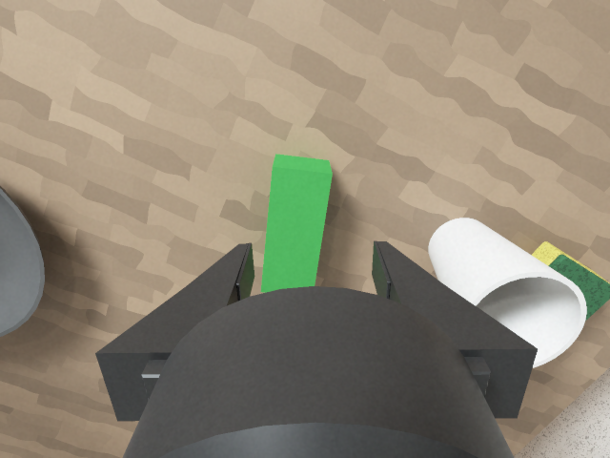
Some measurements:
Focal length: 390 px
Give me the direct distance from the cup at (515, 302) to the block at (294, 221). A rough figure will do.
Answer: 0.16 metres.
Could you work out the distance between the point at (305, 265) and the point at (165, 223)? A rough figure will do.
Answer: 0.11 metres.
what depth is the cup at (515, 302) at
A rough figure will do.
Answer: 0.26 metres.
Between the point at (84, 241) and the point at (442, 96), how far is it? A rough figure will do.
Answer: 0.28 metres.
